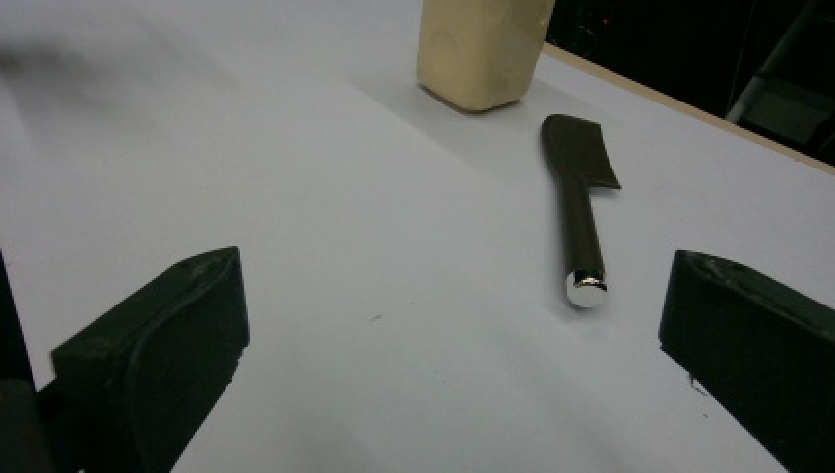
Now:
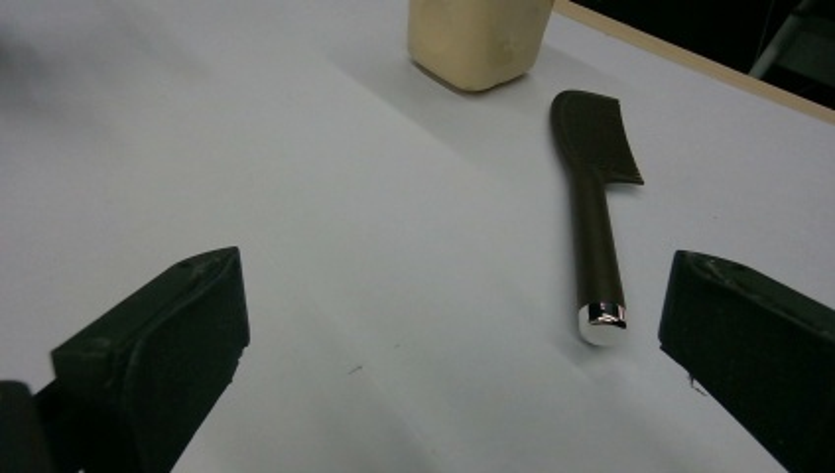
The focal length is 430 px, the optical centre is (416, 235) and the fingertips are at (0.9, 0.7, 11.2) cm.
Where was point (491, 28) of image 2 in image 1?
[491, 57]
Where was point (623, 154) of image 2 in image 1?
[603, 165]
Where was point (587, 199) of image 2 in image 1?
[573, 198]
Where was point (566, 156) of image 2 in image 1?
[554, 165]
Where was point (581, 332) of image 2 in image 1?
[568, 296]
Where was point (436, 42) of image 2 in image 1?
[442, 67]
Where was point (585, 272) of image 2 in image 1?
[571, 249]
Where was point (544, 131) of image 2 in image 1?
[535, 145]
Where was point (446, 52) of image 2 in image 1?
[451, 76]
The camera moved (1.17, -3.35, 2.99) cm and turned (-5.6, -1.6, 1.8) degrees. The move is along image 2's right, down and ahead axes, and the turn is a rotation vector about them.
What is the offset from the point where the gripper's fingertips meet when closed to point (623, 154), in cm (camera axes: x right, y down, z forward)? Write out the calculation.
Same point in image 1: (603, 165)
Lens distortion: small
Without the rotation = (603, 165) rotated by (5.6, 1.6, -1.8) degrees = (619, 114)
Parallax in y = 114 - 154 = -40 px
Pixels from centre = 114 - 235 = -121 px
Depth = (focal length × move down - pixels from centre × move ahead) / parallax = (430 × (-3.35) - (-121) × 2.99) / (-40) = (-1440.5 - (-361.79)) / (-40) = -1078.71 / (-40) = 27.0 cm
Right of the camera = (x - centre x) × depth / focal length = (623 - 416) × 27.0 / 430 = 13.0 cm
Down from the camera = (y - centre y) × depth / focal length = (154 - 235) × 27.0 / 430 = -5.1 cm
From the fingertips = (right, down, depth) - fingertips = (13.0, -5.1, 27.0) - (0.9, 0.7, 11.2) = (12.1, -5.8, 15.8) cm
If I closed now, would that point be between the fingertips? no
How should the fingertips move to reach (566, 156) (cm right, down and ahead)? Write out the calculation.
Same point in image 1: (554, 165)
Lens distortion: small
Without the rotation = (554, 165) rotated by (5.6, 1.6, -1.8) degrees = (568, 115)
Parallax in y = 115 - 156 = -41 px
Pixels from centre = 115 - 235 = -120 px
Depth = (focal length × move down - pixels from centre × move ahead) / parallax = (430 × (-3.35) - (-120) × 2.99) / (-41) = (-1440.5 - (-358.8)) / (-41) = -1081.7 / (-41) = 26.4 cm
Right of the camera = (x - centre x) × depth / focal length = (566 - 416) × 26.4 / 430 = 9.2 cm
Down from the camera = (y - centre y) × depth / focal length = (156 - 235) × 26.4 / 430 = -4.9 cm
From the fingertips = (right, down, depth) - fingertips = (9.2, -4.9, 26.4) - (0.9, 0.7, 11.2) = (8.3, -5.6, 15.2) cm
If I closed now, would that point be between the fingertips? no
